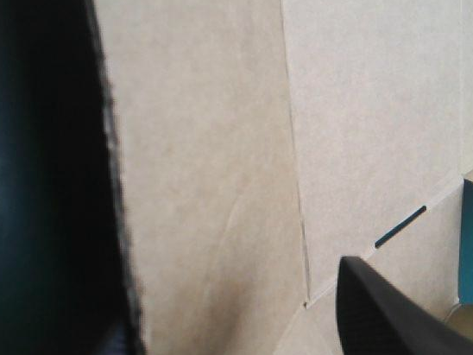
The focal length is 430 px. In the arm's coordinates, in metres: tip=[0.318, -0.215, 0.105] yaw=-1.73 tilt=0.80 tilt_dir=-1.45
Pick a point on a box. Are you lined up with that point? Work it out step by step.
Box: at (216, 163)
Going straight down, the gripper lands at: (240, 284)
Gap right in the picture ≈ -0.010 m
Gap up in the picture ≈ 0.037 m
Picture right, in the arm's axes = (cos(yaw), sin(yaw)) = (cos(-1.73), sin(-1.73)) = (-0.159, -0.987)
Picture up, in the arm's axes = (-sin(yaw), cos(yaw)) = (0.987, -0.159)
Move = gap right × picture right + gap up × picture up = -0.010 × (-0.159, -0.987) + 0.037 × (0.987, -0.159) = (0.038, 0.004) m
New position = tip + move = (0.318, -0.215) + (0.038, 0.004) = (0.356, -0.211) m
Length of the move = √(0.038² + 0.004²) = 0.038 m
Lined up (within 0.02 m)? 0.038 ≥ 0.02, so no
